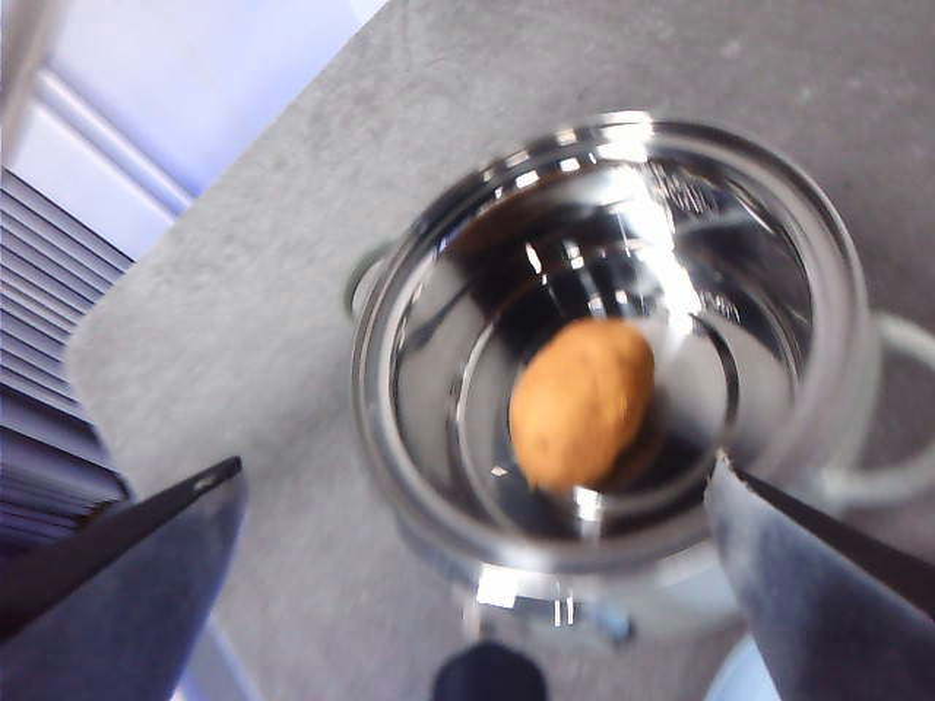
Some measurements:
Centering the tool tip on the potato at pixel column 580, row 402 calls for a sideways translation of 2 inches right.
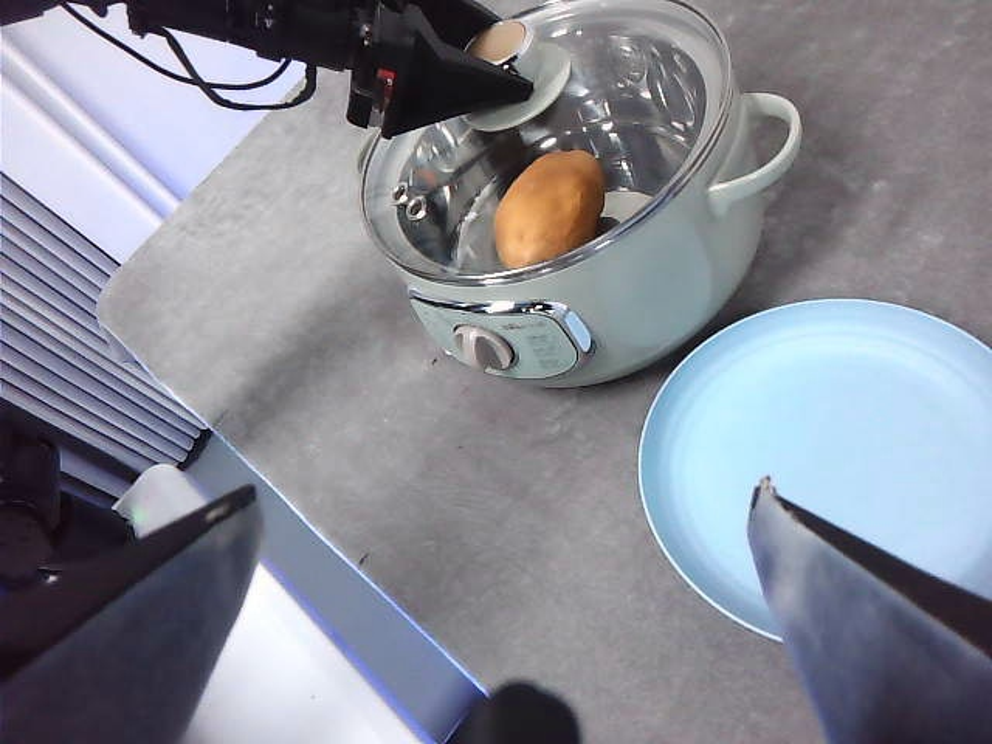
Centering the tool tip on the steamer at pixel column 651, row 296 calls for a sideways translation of 3 inches right.
